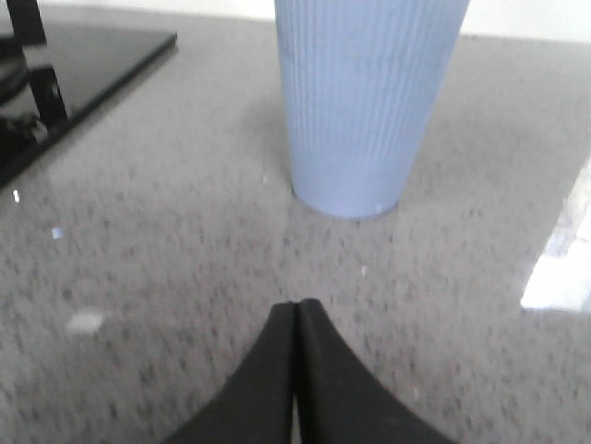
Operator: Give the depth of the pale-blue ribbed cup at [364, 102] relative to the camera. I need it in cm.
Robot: About 17.6 cm.
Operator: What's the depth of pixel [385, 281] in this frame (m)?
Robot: About 0.190 m.
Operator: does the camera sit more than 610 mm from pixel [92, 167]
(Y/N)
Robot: N.
